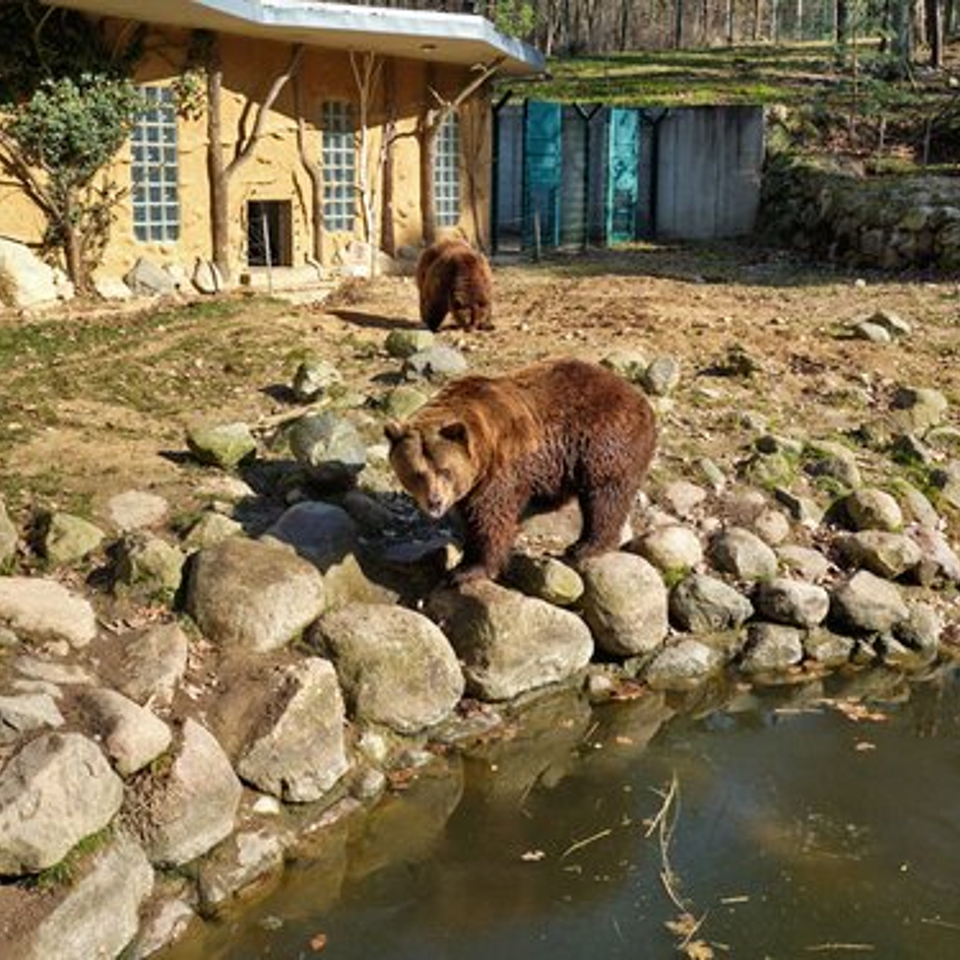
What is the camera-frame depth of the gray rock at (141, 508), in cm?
709.4
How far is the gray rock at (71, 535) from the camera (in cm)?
663.7
